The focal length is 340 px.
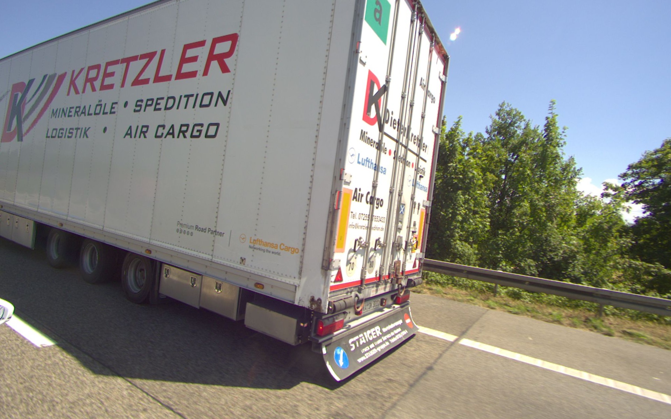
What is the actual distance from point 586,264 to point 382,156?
1106 centimetres

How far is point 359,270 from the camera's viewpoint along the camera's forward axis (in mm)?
2812

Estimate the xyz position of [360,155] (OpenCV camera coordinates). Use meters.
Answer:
(0.19, -0.51, 2.86)

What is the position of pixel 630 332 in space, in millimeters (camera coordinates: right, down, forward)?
(5490, 2048, 6440)

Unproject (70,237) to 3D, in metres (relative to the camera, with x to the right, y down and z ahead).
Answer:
(-4.54, 0.30, 5.87)

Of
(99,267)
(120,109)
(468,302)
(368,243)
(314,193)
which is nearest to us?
(368,243)

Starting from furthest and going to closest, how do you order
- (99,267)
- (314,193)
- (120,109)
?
(99,267)
(120,109)
(314,193)

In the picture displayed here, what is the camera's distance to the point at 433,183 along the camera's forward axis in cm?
253

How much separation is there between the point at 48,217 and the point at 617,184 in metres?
18.1

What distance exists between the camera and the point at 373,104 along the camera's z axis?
2819 millimetres

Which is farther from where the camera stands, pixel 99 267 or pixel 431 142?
pixel 99 267

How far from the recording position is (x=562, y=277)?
394 inches

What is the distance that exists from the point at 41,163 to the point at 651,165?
62.9 ft

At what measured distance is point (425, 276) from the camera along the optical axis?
98.2 inches

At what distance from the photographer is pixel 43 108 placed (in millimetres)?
6188

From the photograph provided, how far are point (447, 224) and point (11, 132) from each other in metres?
8.90

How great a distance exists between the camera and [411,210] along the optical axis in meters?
2.63

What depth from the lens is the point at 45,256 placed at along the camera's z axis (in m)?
6.83

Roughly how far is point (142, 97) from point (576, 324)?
8286 mm

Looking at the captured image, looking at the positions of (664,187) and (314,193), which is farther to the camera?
(664,187)

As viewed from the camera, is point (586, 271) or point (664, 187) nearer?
point (586, 271)

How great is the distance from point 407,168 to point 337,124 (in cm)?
77

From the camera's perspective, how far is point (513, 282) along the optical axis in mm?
7796
